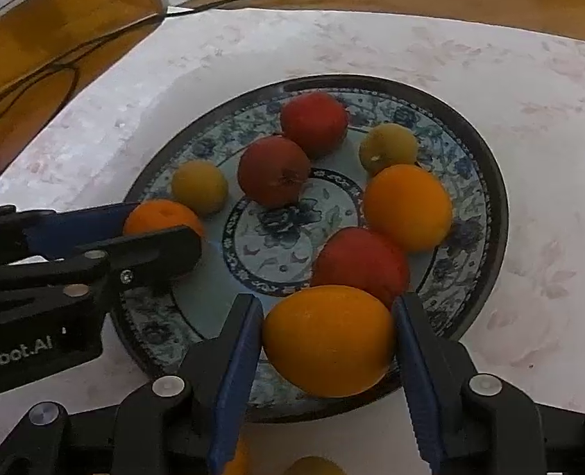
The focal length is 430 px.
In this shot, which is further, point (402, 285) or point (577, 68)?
point (577, 68)

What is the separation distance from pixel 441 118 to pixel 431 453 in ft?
0.51

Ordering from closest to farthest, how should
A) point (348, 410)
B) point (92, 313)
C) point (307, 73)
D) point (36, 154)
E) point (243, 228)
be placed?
point (92, 313)
point (348, 410)
point (243, 228)
point (307, 73)
point (36, 154)

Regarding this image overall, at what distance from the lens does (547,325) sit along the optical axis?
0.14m

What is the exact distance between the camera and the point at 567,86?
0.20 metres

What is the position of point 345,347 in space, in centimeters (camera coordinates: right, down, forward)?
(1.3, 2.8, 10.5)

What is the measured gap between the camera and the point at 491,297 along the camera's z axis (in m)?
0.15

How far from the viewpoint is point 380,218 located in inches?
5.96

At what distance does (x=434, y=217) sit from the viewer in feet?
0.47

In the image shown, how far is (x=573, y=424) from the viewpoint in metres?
0.07

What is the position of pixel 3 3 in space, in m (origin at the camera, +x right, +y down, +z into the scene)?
(-0.445, -0.328, 0.458)

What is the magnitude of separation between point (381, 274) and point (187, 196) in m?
0.10

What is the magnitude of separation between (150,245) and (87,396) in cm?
8.6

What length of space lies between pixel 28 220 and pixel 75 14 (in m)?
0.39

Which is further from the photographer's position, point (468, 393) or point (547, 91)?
point (547, 91)

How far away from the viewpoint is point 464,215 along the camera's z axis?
0.16 m

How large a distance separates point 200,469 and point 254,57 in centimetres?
28.5

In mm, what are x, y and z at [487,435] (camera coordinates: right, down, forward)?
(35, 37, 67)

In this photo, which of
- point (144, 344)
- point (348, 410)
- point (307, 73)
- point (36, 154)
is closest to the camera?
point (348, 410)

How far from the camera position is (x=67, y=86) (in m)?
0.39

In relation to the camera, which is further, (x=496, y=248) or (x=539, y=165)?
(x=539, y=165)

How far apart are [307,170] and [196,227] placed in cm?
5.3

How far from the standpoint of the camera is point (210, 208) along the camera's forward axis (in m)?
0.20
